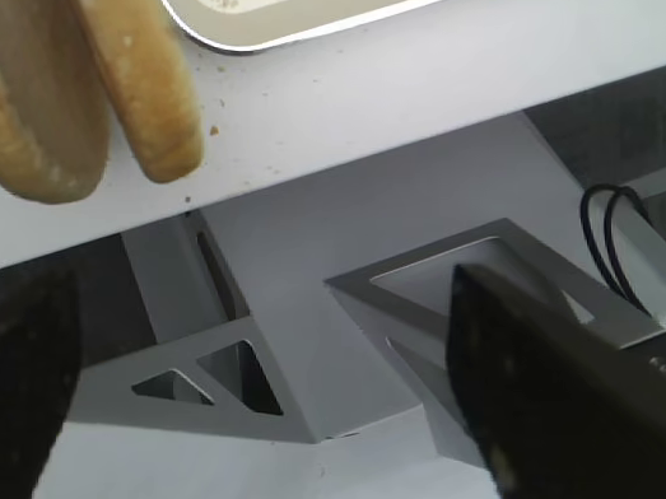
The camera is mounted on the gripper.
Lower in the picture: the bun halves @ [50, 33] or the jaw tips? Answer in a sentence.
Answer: The jaw tips are lower in the picture.
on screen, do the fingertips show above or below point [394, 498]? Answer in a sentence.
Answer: In the picture, the fingertips are above point [394, 498].
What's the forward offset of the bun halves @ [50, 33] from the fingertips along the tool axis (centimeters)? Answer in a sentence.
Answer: Depth-wise, along the approach, the bun halves @ [50, 33] lies in front of the fingers by 7.1 centimeters.
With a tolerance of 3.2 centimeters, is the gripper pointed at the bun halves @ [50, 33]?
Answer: No.
